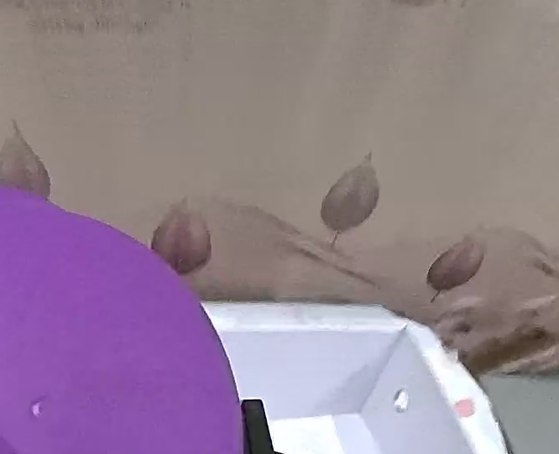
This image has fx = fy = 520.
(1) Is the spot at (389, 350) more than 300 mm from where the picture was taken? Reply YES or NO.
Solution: YES.
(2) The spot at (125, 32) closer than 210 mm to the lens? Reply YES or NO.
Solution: NO.
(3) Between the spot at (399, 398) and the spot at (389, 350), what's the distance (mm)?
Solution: Around 41 mm.
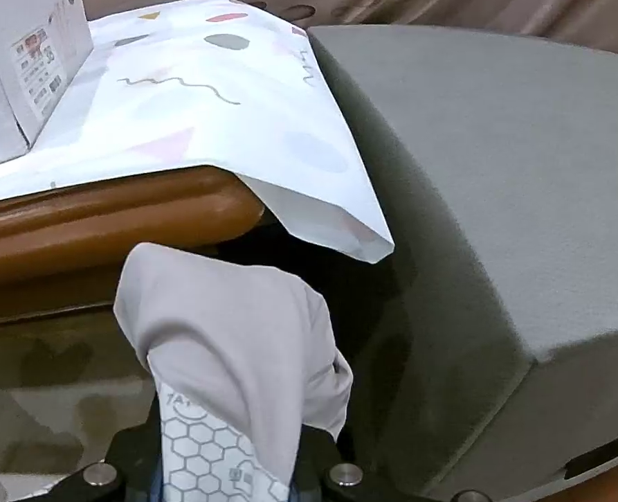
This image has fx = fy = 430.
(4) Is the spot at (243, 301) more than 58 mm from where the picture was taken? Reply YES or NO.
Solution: YES.
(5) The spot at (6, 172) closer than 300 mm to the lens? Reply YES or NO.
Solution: YES.
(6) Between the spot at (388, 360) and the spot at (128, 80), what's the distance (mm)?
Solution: Around 233 mm.
